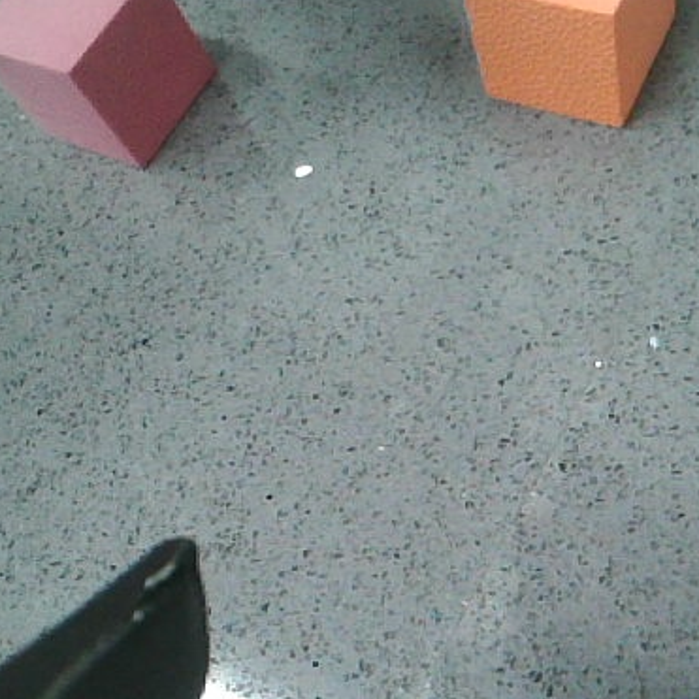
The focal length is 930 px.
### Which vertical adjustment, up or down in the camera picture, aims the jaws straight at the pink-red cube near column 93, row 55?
up

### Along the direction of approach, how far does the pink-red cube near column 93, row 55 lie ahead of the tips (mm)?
approx. 281 mm

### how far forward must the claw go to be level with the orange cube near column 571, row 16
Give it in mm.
approx. 250 mm

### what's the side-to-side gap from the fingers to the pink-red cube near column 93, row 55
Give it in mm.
152 mm to the left

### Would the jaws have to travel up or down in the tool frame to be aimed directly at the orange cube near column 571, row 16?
up

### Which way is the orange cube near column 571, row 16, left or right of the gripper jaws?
right

